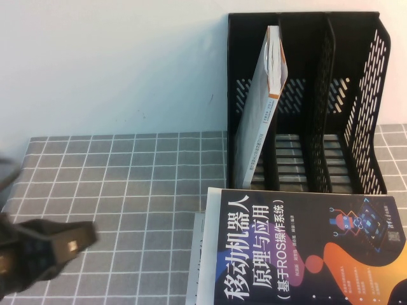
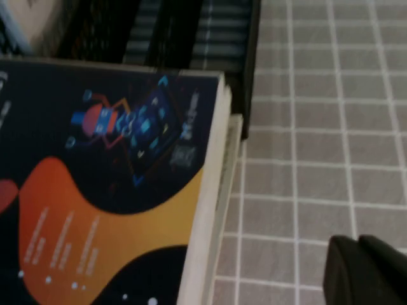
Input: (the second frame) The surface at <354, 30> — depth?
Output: approx. 45.5 cm
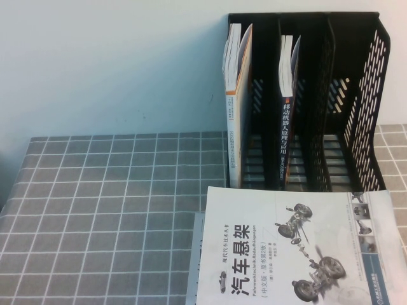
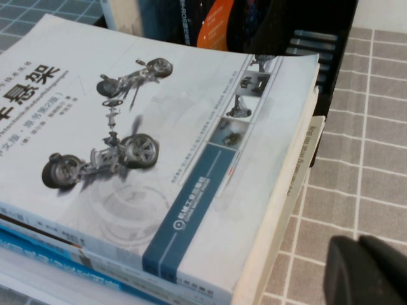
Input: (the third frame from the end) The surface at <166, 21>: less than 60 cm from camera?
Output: yes
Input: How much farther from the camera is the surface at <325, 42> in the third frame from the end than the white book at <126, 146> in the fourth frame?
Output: 19.0 cm
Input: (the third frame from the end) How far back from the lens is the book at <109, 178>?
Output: approx. 24.1 cm
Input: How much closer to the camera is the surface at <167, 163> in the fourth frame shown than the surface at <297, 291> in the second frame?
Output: 7.1 cm
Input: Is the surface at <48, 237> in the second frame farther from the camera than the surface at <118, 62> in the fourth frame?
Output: no
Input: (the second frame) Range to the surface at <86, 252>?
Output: approx. 22.2 cm
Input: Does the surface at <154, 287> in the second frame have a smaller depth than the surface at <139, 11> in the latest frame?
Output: yes
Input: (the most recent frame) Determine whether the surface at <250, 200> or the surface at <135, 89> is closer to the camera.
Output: the surface at <250, 200>
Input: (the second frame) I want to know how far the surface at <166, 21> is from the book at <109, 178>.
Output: approx. 19.7 cm
